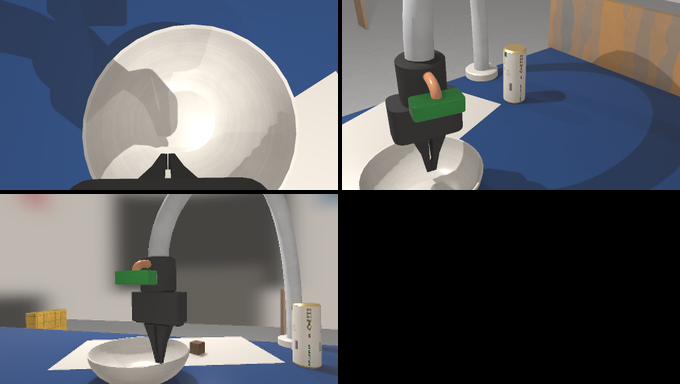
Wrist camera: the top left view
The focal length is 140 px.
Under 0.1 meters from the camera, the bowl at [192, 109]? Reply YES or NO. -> NO
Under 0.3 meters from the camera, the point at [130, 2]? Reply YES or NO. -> YES
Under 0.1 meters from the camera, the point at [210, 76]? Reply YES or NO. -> NO
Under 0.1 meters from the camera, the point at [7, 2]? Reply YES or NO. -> NO
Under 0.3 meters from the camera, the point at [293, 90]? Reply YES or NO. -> YES
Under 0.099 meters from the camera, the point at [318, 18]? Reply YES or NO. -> NO
